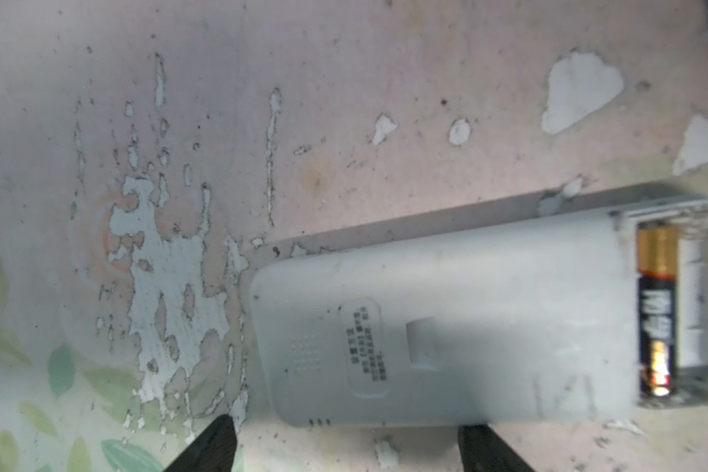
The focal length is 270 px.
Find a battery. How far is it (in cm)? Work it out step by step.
Position in the image: (657, 235)
Edges: (655, 396), (658, 223)
Apparent size = sqrt((658 - 655)**2 + (396 - 223)**2) = 173 px
Actual size ~ 4.3 cm
Distance = focal length * actual size / apparent size = 270 * 4.3 / 173 = 6.7 cm
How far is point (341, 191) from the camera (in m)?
0.093
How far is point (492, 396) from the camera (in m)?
0.079
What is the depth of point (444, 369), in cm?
8.0
